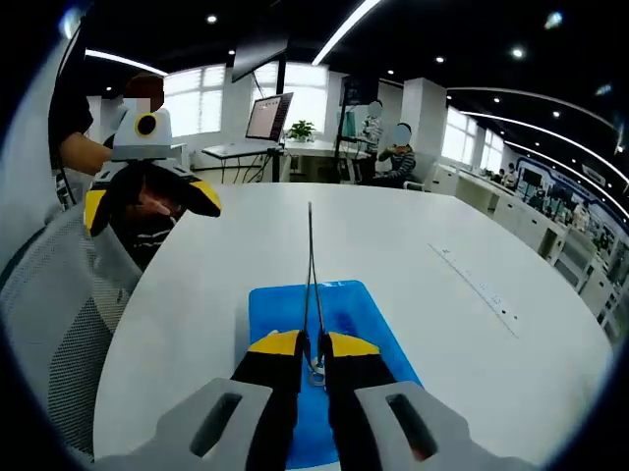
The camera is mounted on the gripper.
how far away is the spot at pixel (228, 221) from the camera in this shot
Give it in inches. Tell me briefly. The camera is separated from the spot at pixel (228, 221) by 17.1 in.
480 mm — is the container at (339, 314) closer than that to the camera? Yes.
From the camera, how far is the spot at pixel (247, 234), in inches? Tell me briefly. Seen from the camera, the spot at pixel (247, 234) lies at a depth of 15.5 in.
